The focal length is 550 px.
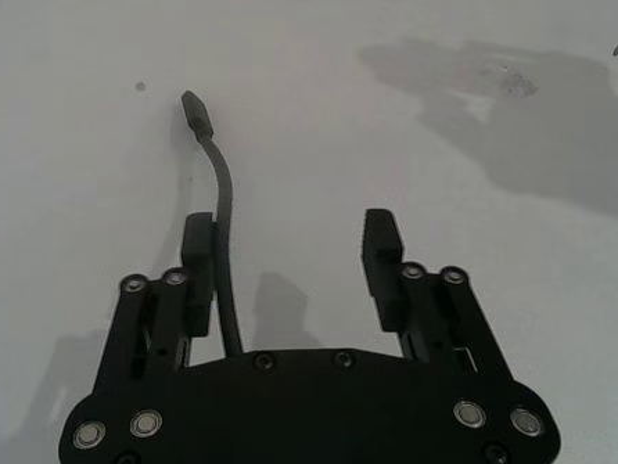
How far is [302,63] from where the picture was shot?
12.98 inches

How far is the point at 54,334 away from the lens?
24.2 centimetres

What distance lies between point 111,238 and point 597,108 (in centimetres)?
27.2

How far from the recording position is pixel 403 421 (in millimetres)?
105

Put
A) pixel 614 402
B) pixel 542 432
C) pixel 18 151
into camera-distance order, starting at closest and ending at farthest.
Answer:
pixel 542 432
pixel 614 402
pixel 18 151

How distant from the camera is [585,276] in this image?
0.25 m

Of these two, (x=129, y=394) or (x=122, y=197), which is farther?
(x=122, y=197)

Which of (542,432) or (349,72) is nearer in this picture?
(542,432)

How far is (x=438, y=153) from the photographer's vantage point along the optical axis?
292 mm

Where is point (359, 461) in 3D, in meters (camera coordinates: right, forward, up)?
(0.009, 0.098, -0.040)

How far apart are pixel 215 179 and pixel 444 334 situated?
0.18 m

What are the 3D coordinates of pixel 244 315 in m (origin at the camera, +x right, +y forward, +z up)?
(-0.029, 0.245, -0.037)

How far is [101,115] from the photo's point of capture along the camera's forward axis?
1.015 ft

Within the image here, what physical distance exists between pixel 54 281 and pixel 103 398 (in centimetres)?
17.1

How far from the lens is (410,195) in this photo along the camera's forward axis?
277mm

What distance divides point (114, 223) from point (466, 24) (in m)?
0.25

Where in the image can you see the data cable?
(226, 191)

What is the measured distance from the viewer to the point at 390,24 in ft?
1.14
